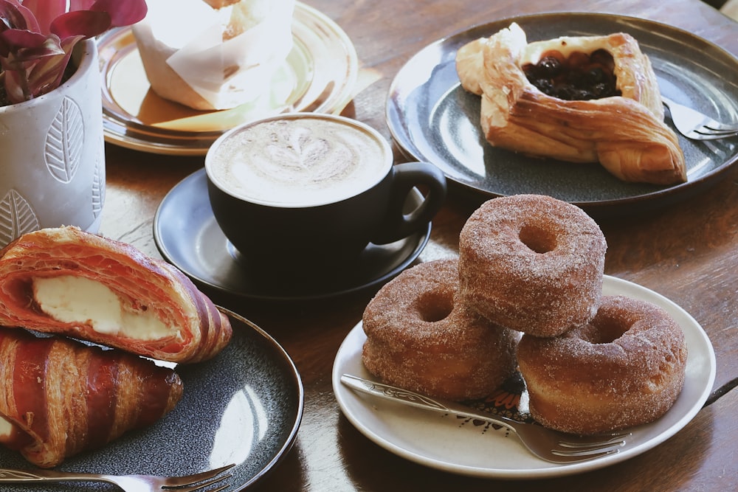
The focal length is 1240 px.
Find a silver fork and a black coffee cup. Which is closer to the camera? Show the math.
Silver fork: at (525, 431), depth: about 61.9 cm
Black coffee cup: at (314, 193), depth: about 72.8 cm
Comparison: 61.9 < 72.8
Answer: silver fork
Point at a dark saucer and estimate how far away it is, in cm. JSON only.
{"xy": [229, 266], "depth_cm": 76.4}
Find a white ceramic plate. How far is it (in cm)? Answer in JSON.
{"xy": [495, 444], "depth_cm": 61.6}
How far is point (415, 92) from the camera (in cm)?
95.6
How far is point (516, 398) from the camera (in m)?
0.650
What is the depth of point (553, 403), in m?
0.617
